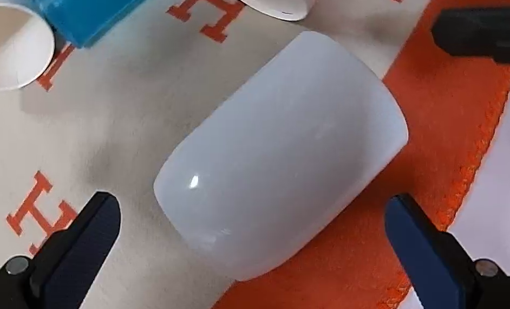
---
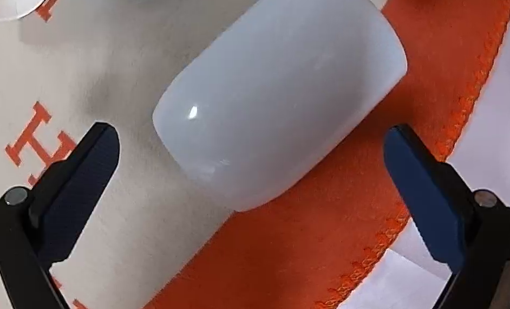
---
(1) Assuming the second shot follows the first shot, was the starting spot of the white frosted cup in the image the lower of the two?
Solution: Yes
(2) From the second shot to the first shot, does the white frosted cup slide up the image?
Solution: No
